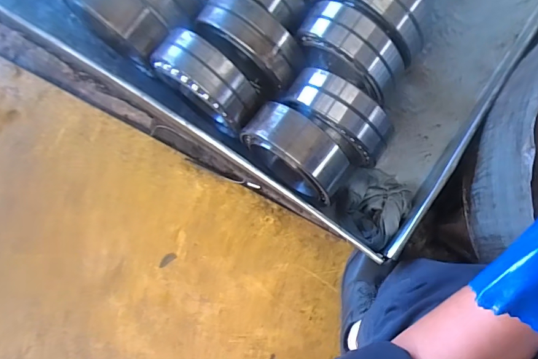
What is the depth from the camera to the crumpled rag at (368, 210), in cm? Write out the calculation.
Opposite edges: (393, 177), (352, 234)
Real span across the line of sight ≈ 12.0 cm
Span in pixels = √((393 − 352)² + (234 − 177)²) = 70 px
Focal length ≈ 400 px
Depth = focal length × real span / span in pixels = 400 × 12.0 / 70 = 68.6 cm
